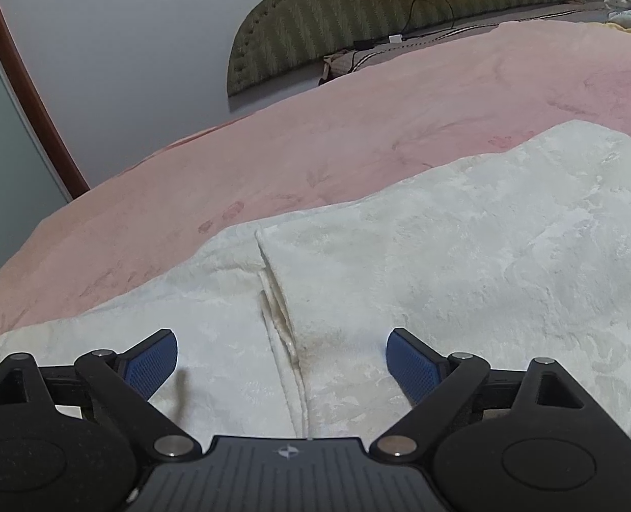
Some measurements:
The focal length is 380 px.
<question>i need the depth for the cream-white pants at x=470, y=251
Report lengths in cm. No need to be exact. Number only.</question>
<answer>18</answer>
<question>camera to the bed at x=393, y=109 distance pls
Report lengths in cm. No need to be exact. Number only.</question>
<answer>43</answer>
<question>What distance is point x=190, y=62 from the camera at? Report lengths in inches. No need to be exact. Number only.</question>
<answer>51</answer>
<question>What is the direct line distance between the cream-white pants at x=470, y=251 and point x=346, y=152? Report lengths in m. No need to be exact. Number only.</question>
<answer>0.21</answer>
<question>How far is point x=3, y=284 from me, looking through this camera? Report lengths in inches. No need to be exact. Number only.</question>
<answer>16</answer>
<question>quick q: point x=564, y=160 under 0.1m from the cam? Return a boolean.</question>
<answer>False</answer>
